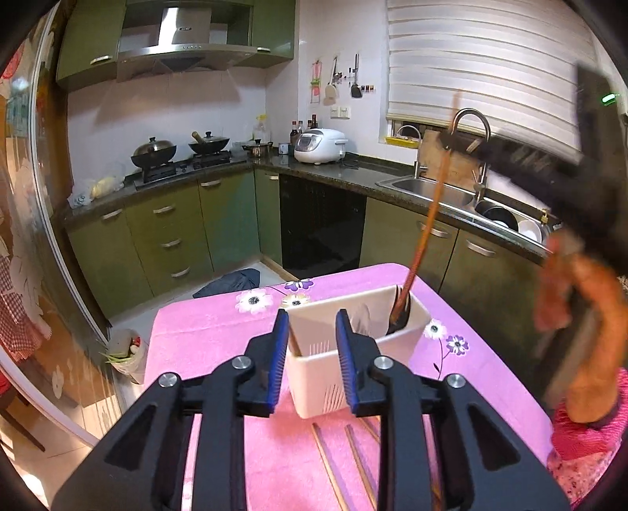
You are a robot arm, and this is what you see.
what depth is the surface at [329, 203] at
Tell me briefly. The range from the camera to the surface at [329, 203] is 1143 mm.
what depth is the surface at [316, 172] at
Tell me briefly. The range from the camera to the surface at [316, 172] is 1169 mm.
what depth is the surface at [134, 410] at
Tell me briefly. The range from the camera to the surface at [134, 410] is 49 mm.
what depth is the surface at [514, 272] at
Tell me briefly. The range from the camera to the surface at [514, 272] is 589 mm.
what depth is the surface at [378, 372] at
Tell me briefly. The range from the camera to the surface at [378, 372] is 72 mm.
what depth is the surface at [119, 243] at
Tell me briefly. The range from the camera to the surface at [119, 243] is 1060 mm.
